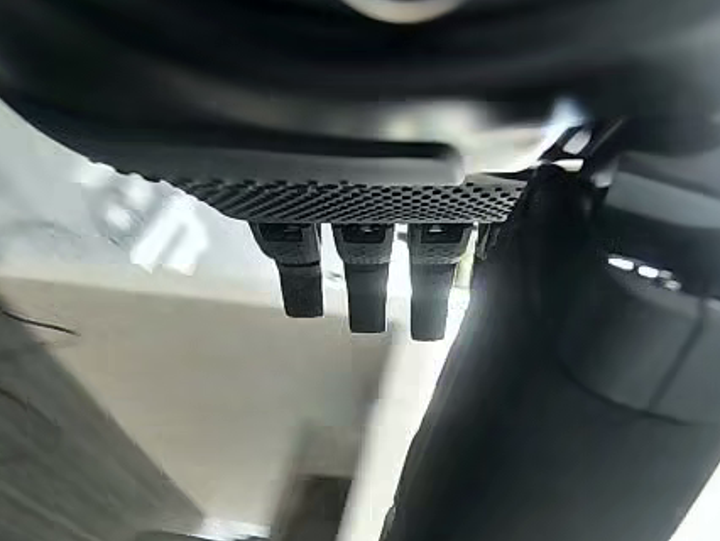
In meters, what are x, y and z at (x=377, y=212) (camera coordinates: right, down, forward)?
(0.004, -0.011, 0.099)

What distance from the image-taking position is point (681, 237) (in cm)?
5.4

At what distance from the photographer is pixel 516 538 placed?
6.6 cm

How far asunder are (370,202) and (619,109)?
4.7 cm

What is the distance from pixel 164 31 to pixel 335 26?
0.017m

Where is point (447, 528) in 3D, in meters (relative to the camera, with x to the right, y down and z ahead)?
(0.013, 0.038, 0.071)

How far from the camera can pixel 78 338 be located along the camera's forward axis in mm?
898

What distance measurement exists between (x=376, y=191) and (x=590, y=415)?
4.7cm

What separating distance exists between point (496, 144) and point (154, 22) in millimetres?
36

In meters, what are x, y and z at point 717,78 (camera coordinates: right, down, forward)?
(0.035, -0.019, 0.049)

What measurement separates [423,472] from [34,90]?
0.221 ft

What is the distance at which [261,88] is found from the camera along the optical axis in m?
0.057

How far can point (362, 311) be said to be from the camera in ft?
0.599

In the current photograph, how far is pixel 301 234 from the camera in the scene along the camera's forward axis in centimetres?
14.3

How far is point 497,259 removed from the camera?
6.7 centimetres

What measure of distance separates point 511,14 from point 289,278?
131mm

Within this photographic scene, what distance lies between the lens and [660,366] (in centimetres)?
5.3

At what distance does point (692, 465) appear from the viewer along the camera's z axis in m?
0.058
